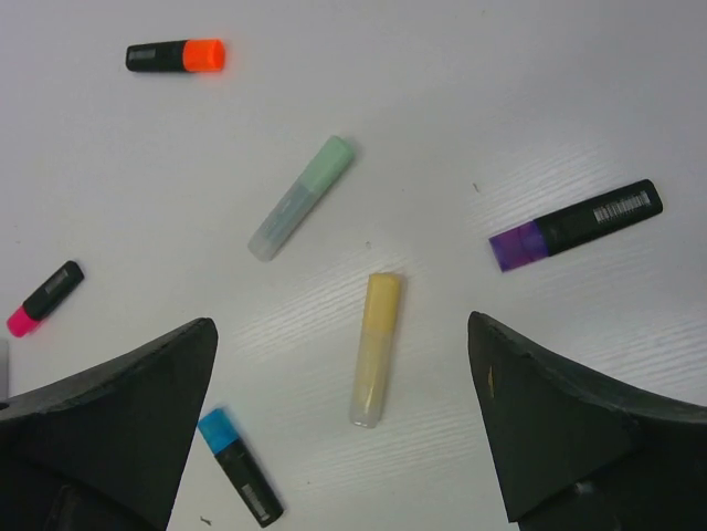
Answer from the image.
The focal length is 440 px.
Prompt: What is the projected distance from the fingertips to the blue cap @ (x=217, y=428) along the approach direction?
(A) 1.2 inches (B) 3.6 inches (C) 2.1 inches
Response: C

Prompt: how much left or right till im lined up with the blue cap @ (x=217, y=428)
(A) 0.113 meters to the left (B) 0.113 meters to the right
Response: A

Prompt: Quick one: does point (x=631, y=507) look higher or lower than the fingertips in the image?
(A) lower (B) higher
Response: A

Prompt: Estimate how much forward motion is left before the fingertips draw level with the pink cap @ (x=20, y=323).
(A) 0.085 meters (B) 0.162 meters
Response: B

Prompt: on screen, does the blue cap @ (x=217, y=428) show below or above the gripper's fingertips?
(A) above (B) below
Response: B

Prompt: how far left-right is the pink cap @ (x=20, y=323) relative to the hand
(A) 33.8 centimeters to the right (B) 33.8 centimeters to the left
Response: B

